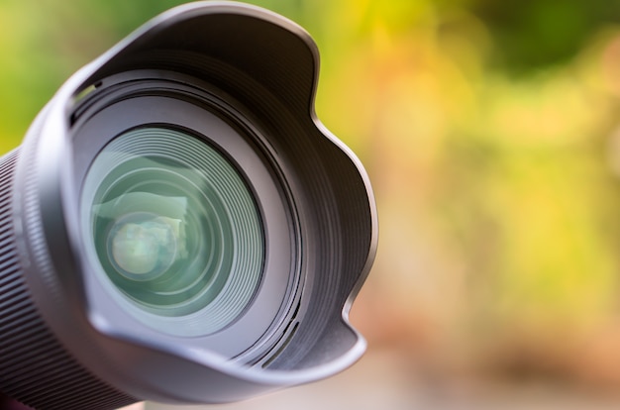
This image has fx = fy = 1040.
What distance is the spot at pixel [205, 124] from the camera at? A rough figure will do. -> Close to 25 centimetres.
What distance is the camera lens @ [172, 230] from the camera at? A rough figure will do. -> Close to 25 centimetres.
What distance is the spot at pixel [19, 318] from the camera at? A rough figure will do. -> Close to 22 centimetres.
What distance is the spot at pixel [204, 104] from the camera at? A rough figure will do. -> Close to 26 centimetres.
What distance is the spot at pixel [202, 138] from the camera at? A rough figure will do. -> Close to 25 centimetres.
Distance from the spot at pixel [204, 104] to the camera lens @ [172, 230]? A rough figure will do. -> About 3 centimetres apart.
